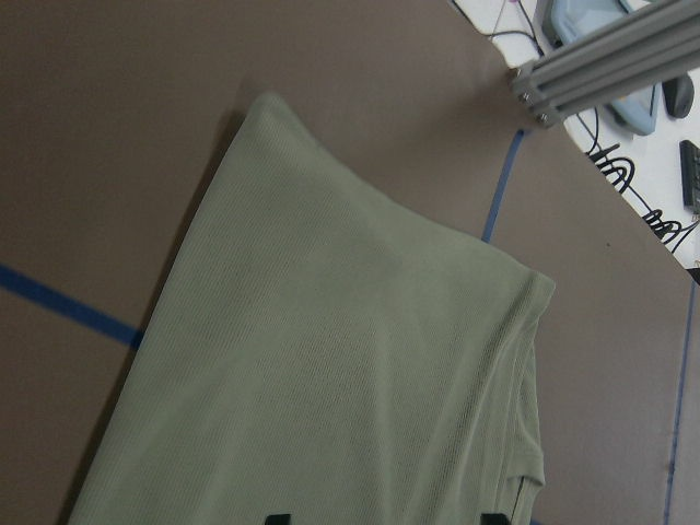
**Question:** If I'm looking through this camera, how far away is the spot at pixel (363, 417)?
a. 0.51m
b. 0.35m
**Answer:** b. 0.35m

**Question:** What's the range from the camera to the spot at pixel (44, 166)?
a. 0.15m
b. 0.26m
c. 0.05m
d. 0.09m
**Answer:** b. 0.26m

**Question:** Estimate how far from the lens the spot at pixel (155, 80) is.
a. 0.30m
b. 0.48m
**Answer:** a. 0.30m

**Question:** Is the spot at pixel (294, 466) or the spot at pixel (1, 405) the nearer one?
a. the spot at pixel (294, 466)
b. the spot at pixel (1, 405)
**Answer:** b. the spot at pixel (1, 405)

